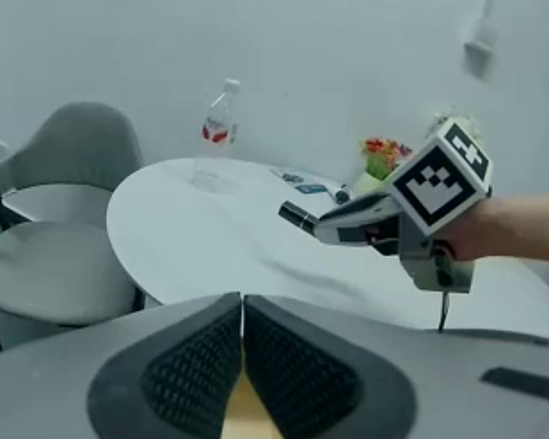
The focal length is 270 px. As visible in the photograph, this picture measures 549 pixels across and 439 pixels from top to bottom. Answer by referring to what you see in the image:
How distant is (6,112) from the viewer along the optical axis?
0.789 meters

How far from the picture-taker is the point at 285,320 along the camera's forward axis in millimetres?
95

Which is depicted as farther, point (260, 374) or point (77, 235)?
point (77, 235)

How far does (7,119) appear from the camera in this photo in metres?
0.805

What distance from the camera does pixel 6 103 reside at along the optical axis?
0.769 metres

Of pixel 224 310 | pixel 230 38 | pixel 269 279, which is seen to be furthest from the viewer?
pixel 230 38

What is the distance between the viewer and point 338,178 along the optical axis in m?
0.858

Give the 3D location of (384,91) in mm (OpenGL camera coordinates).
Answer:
(340, 369, -723)

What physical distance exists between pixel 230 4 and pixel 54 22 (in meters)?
0.696

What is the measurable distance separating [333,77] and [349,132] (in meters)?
0.174

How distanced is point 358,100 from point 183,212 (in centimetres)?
60.4

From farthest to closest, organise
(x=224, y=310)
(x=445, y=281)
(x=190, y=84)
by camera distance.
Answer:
(x=190, y=84)
(x=445, y=281)
(x=224, y=310)

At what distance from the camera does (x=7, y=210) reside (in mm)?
1027

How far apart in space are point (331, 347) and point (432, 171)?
192mm

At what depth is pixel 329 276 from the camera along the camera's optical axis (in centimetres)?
44.7

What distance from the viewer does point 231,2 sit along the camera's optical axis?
0.605 meters

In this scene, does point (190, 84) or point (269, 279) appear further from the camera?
point (190, 84)

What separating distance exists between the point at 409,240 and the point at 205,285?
244 mm

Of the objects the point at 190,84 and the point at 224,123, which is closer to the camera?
the point at 224,123

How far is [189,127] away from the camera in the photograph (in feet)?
2.593

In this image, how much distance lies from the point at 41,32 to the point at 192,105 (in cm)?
71.8

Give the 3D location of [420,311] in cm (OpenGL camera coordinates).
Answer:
(24.2, -15.9, -43.2)

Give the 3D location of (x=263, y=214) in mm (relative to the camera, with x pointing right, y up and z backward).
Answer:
(-21, 10, -550)
